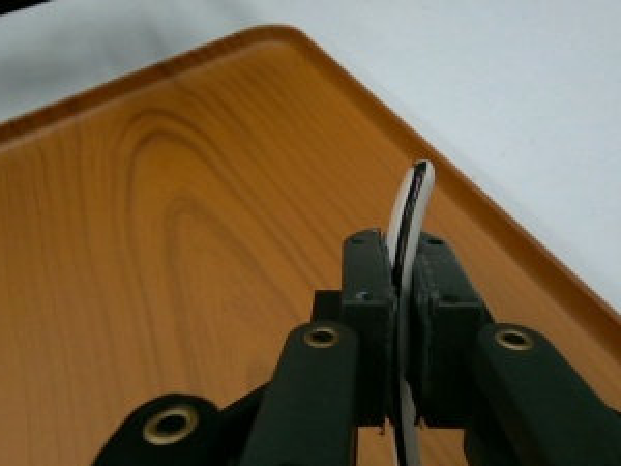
> So how far away from us is pixel (210,40) in this picture? Measure in mm. Digits only.
352
> How far into the scene is pixel (597,146), counting from the camera? Measure in mm. Digits only.
213
> Now determine: pixel (257,301) or pixel (218,46), which is farther from the camera?
pixel (218,46)
> What distance is pixel (619,117) from the camera at? Measure in mm. Digits only.
222
> Please tell me the depth of pixel (367,156) as seen from the camera. Measure in mm. Digits only.
233
> Is the gap between the camera and pixel (607,272) smaller than 400 millimeters? Return a boolean.
true
> Pixel (218,46) is how far from pixel (597,146)? Measure in mm. Digits only.
247
